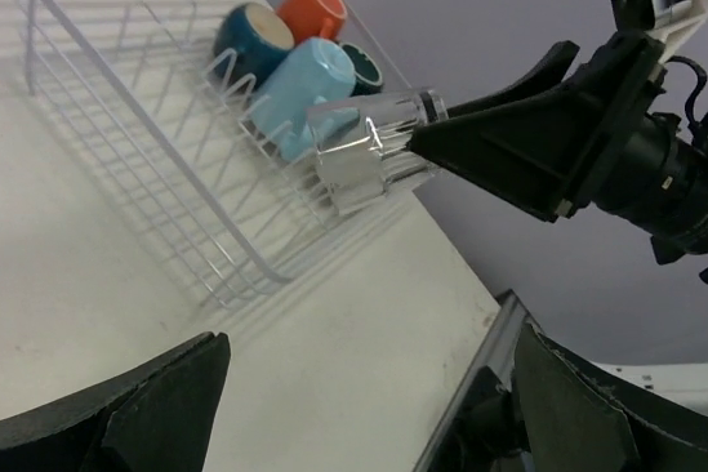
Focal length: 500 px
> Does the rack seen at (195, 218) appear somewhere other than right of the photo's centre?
yes
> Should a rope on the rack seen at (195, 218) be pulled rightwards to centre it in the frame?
yes
